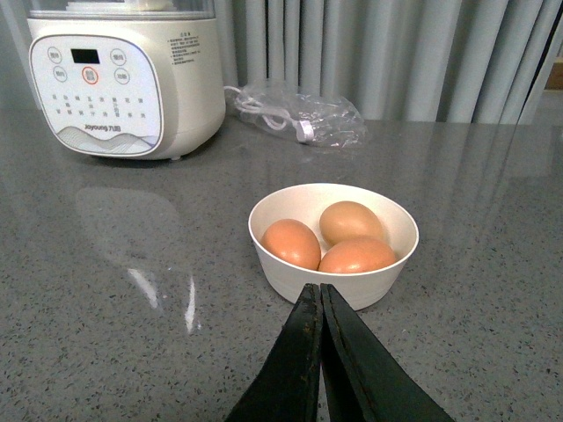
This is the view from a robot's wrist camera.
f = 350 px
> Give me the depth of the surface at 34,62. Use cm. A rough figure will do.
About 38 cm.
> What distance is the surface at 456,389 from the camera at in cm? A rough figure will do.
About 19 cm.
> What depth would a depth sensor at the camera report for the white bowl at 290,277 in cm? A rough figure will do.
About 22 cm.
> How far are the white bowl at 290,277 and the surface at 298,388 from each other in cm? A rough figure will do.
About 15 cm.
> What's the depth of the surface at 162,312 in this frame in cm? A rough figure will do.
About 24 cm.
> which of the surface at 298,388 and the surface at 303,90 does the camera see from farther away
The surface at 303,90.
